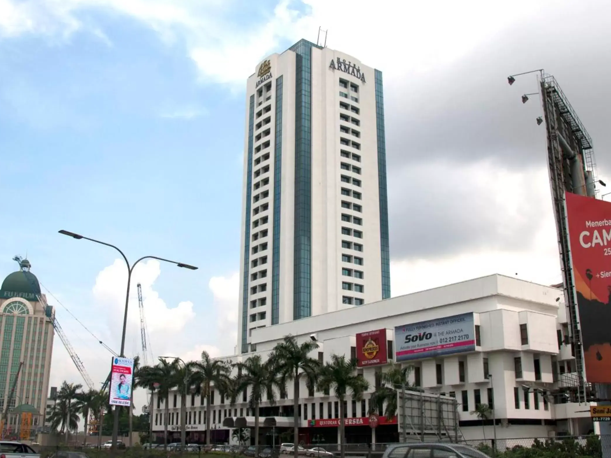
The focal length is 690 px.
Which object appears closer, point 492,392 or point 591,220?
point 591,220

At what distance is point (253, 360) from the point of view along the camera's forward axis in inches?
3096

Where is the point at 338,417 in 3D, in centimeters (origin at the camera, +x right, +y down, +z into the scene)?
(388, 2173, 7981)

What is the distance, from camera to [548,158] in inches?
1759

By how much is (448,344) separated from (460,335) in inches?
70.7

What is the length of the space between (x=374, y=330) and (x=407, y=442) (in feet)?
183

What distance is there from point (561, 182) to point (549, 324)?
28387mm

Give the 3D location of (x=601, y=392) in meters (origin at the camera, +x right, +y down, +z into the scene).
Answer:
(16.22, 9.00, 37.75)

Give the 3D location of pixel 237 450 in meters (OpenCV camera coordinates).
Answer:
(-5.90, 19.24, 60.12)

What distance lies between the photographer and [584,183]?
46.8 meters

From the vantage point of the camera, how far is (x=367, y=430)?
77.8m

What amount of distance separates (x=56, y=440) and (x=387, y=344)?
36176 mm

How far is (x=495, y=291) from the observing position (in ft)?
237

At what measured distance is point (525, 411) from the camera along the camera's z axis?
66.2 metres

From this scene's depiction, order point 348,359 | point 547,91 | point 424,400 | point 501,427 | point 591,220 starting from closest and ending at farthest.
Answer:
point 424,400 → point 591,220 → point 547,91 → point 501,427 → point 348,359

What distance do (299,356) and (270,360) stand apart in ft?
14.8

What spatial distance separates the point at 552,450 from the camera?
1295 inches

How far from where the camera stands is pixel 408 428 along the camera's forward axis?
3033 centimetres

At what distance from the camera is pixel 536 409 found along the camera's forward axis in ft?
220

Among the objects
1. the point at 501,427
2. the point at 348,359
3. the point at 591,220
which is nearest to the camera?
the point at 591,220

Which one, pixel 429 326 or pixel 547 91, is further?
pixel 429 326

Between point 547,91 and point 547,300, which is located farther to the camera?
point 547,300

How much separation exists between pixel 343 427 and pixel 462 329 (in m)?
15.3
